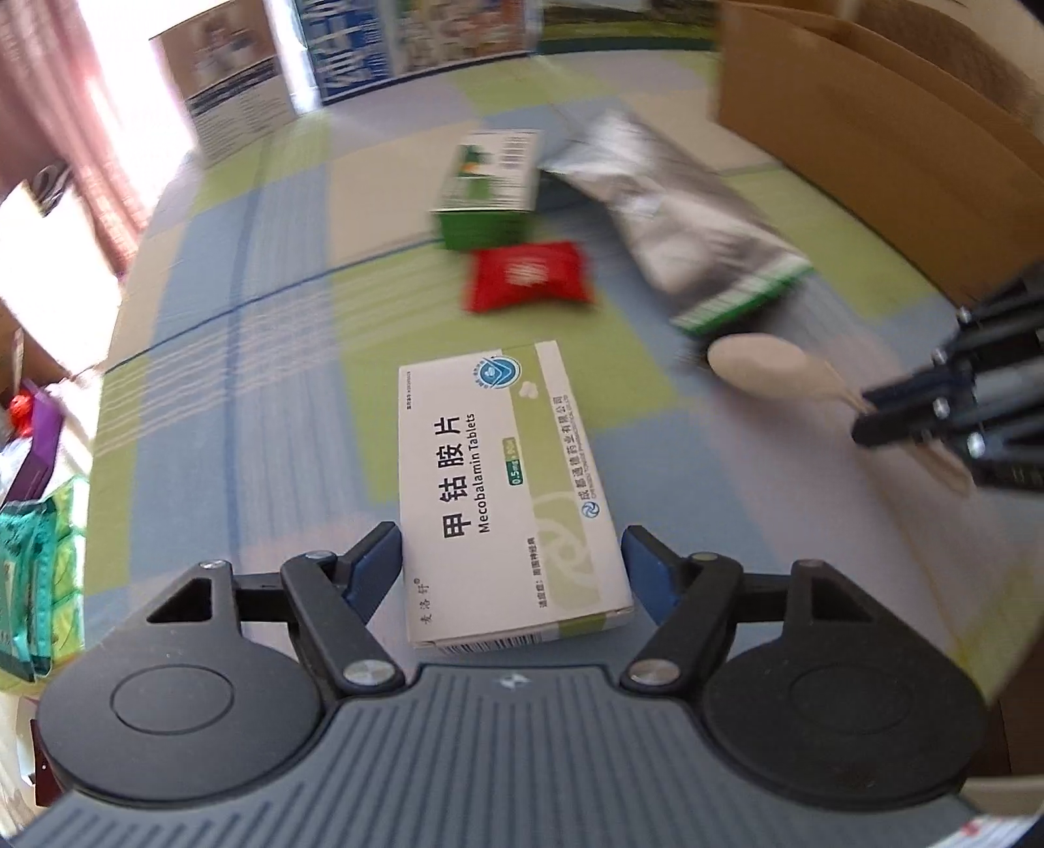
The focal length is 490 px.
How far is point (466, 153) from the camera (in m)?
0.30
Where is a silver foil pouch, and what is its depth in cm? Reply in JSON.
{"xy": [686, 222], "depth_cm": 22.9}
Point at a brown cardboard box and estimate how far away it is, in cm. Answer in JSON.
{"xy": [881, 151], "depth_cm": 23.5}
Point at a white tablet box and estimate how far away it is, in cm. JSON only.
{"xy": [506, 486], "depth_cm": 13.9}
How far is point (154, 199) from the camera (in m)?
1.09
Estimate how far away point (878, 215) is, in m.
0.27
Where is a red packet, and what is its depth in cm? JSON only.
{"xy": [526, 284], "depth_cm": 24.5}
